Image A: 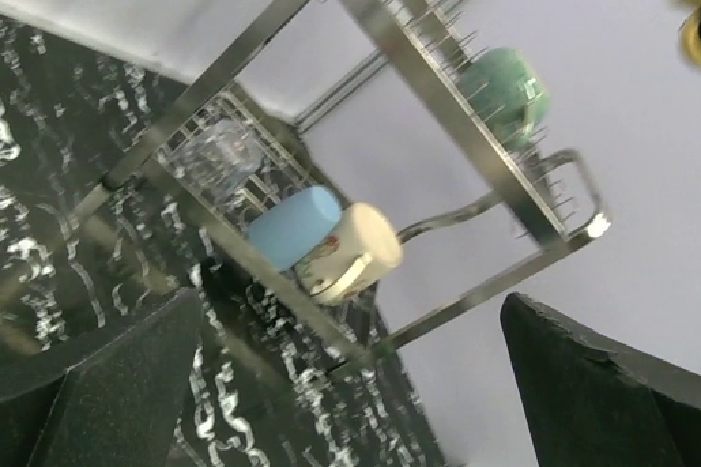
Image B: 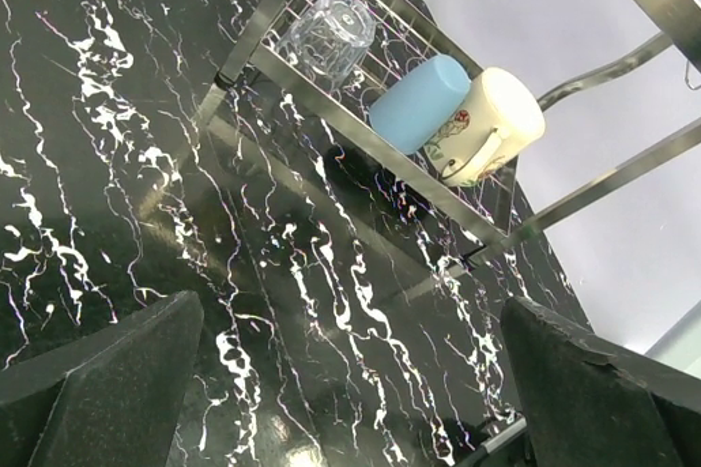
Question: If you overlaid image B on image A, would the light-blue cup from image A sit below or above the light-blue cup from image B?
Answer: Below

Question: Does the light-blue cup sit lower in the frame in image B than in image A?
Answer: No

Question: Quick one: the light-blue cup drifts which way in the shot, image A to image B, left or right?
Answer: Right

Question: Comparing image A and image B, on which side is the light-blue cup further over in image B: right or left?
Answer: Right

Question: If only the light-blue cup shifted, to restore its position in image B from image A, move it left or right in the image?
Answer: Right

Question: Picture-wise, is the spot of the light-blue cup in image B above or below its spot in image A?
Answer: Above

